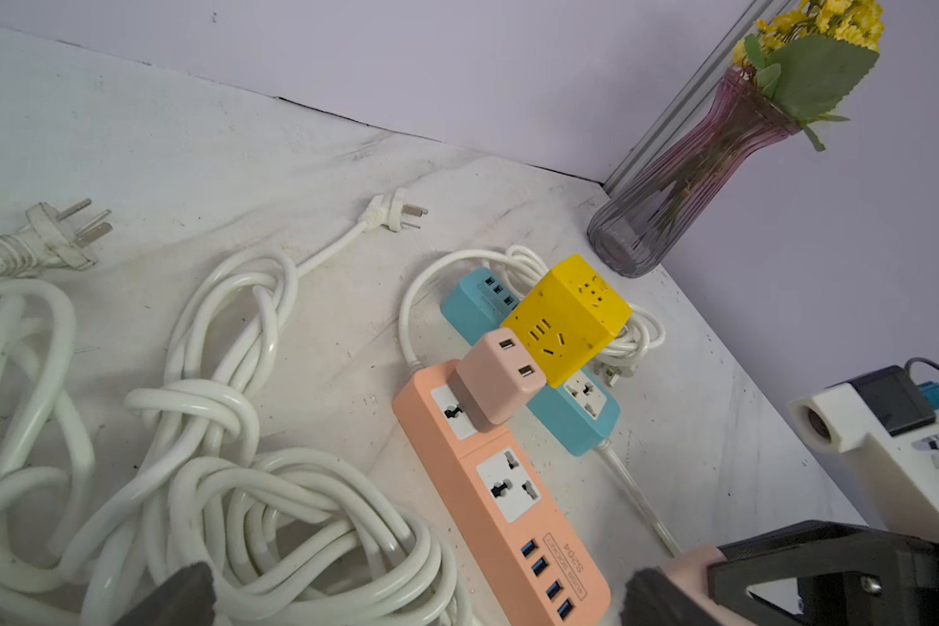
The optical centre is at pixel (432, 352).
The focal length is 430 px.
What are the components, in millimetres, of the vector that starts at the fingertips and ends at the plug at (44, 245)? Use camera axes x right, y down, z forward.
(-183, -99, 109)
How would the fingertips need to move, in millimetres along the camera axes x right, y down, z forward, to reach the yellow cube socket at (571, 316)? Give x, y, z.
(101, -73, 200)
